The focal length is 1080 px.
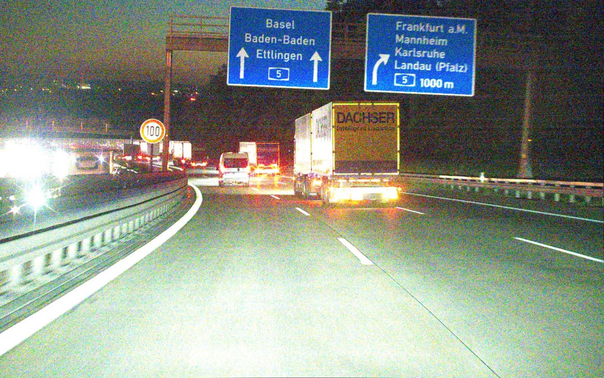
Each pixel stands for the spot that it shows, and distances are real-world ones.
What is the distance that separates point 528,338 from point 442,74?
46.7 m

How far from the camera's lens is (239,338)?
31.9 feet

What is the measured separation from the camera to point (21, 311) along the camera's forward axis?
11.8m

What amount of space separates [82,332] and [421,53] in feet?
154

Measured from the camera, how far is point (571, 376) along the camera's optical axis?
26.2 ft

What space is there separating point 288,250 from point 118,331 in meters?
9.78

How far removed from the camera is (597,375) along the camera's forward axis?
26.1 ft

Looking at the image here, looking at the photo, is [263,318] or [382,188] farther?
[382,188]

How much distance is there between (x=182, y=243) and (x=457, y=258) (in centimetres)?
622

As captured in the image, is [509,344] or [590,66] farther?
[590,66]

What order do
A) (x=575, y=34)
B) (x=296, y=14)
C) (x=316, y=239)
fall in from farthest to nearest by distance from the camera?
(x=575, y=34) → (x=296, y=14) → (x=316, y=239)

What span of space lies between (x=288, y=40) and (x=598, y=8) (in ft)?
67.9

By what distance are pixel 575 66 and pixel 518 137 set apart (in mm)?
6309

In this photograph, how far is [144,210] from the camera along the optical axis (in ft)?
81.3

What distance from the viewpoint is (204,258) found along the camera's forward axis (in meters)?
18.1

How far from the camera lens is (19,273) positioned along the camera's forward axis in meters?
13.6

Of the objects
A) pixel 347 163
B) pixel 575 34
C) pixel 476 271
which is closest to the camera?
pixel 476 271

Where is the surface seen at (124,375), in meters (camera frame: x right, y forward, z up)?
(-1.31, 8.07, -1.41)

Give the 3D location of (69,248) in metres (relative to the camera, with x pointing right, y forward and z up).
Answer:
(-3.27, 15.26, -0.89)

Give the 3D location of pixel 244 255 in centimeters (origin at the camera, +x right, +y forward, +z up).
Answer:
(-97, 1873, -122)

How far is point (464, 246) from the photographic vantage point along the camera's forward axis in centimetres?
2070

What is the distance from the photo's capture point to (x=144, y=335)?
988cm
